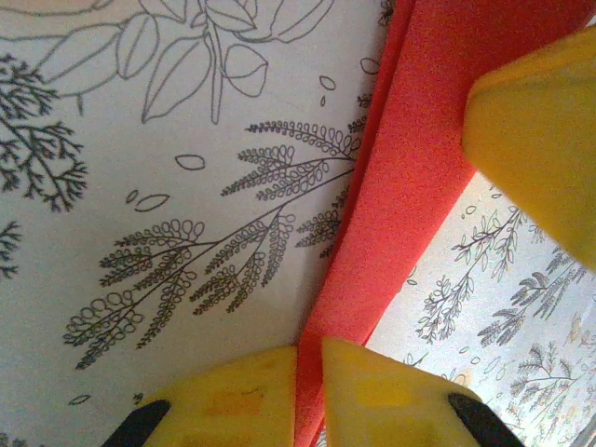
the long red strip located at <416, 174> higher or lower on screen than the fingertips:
higher
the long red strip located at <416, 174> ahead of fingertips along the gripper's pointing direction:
1.9 centimeters
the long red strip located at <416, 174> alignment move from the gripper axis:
right by 2.7 centimeters, then up by 4.3 centimeters
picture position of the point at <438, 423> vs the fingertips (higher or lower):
lower
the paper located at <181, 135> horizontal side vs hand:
left
